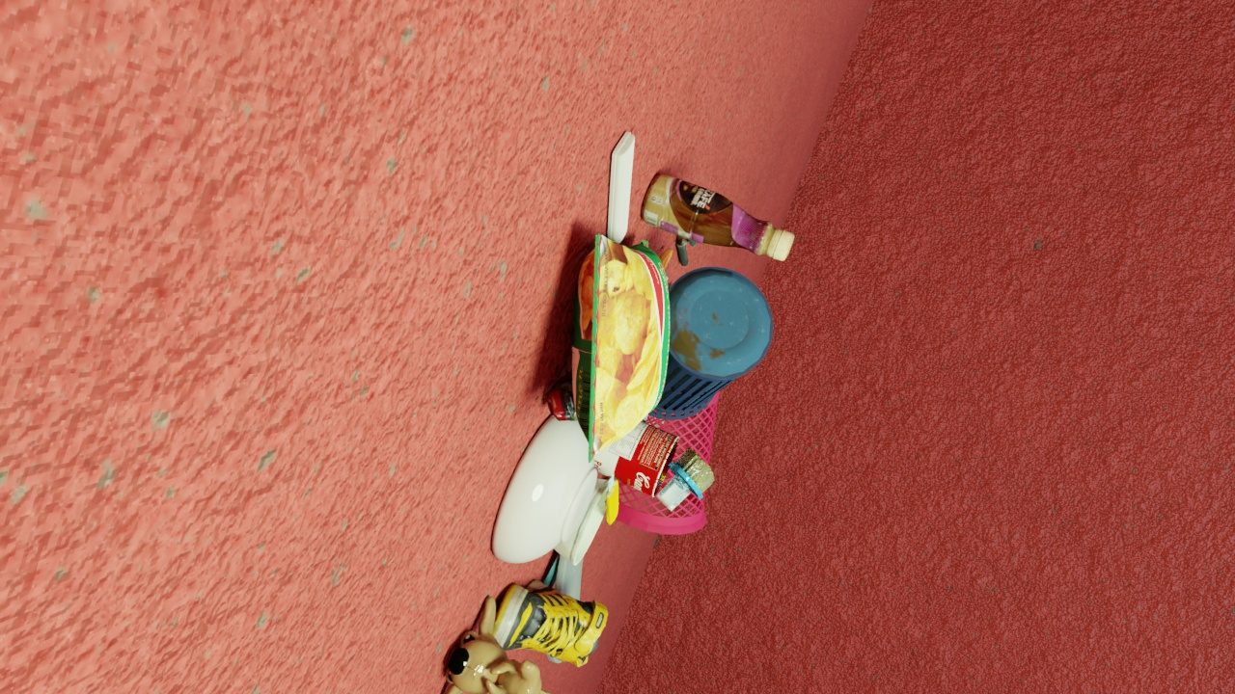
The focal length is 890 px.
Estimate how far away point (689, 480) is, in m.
1.13
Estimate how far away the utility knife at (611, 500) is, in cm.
113.4
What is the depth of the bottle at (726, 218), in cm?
97.5
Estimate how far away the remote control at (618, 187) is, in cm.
84.5
